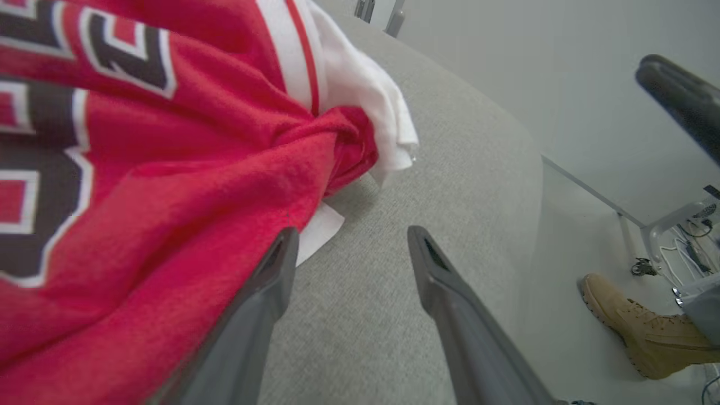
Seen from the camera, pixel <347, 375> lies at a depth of 12.4 cm.
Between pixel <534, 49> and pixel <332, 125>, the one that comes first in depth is pixel <332, 125>.
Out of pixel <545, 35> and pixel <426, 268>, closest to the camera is pixel <426, 268>.
